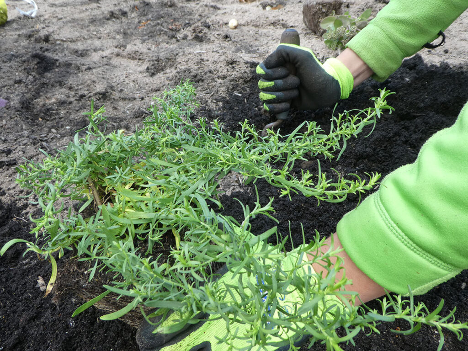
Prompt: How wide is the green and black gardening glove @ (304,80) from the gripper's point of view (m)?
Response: 0.096 m

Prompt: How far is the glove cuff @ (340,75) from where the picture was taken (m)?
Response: 0.540 m

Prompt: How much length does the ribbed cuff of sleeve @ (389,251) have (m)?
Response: 0.109 m

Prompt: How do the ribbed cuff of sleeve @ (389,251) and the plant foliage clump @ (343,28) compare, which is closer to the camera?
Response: The ribbed cuff of sleeve

